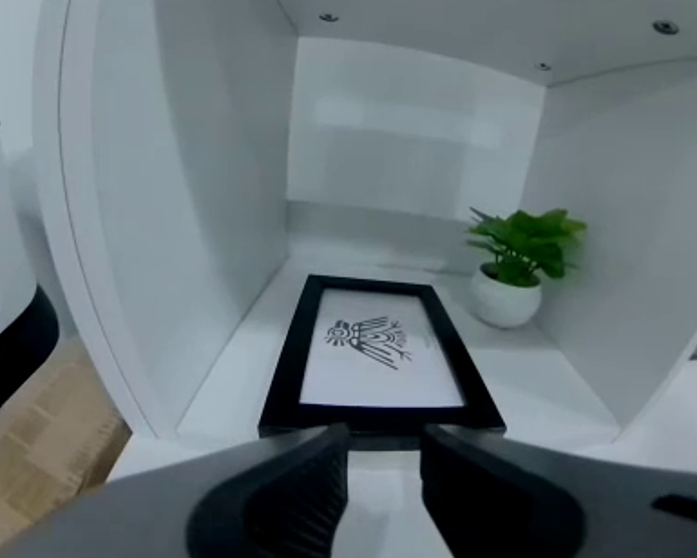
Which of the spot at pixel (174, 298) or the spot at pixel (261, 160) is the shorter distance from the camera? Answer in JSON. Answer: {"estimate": "spot at pixel (174, 298)"}
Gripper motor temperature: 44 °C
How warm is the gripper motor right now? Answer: 44 °C
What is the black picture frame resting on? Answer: The black frame is lying on the white shelf.
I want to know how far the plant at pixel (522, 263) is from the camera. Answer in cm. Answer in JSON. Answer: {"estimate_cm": 18.3}
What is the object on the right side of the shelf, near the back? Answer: A potted green plant
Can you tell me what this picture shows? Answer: A gripper's two dark fingers are in front of a white shelf compartment holding a black-framed line drawing and a green plant in a white pot.
